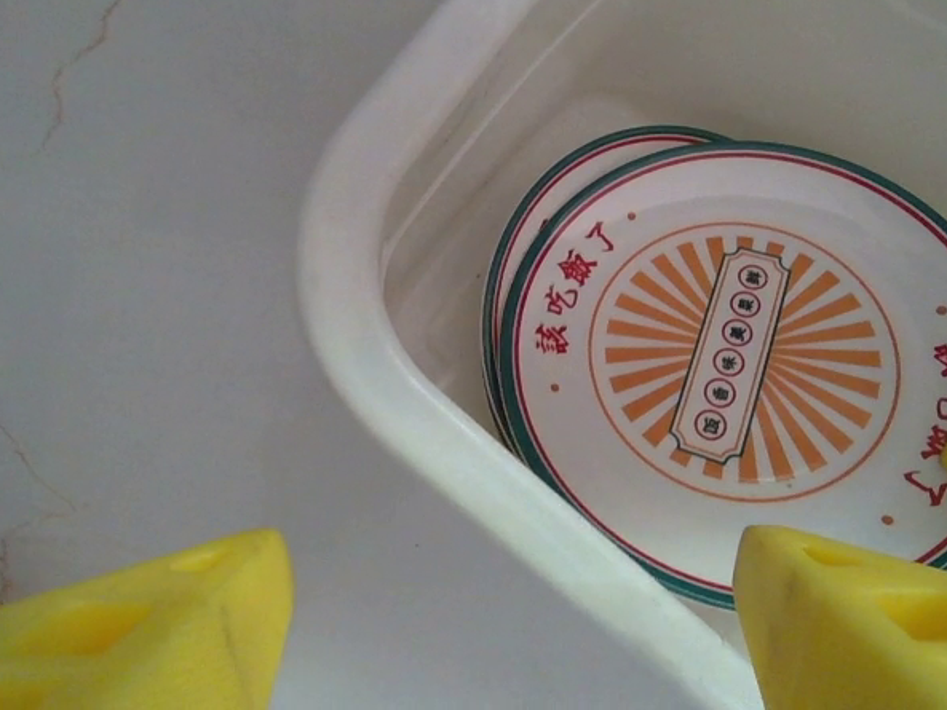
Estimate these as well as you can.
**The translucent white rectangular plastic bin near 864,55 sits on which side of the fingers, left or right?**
Right.

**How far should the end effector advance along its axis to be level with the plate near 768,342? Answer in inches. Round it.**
6 inches.

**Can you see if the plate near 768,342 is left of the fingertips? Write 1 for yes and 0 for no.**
0

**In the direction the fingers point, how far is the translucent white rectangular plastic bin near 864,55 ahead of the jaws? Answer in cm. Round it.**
16 centimetres.

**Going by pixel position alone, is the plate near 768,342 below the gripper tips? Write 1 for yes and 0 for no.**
0.

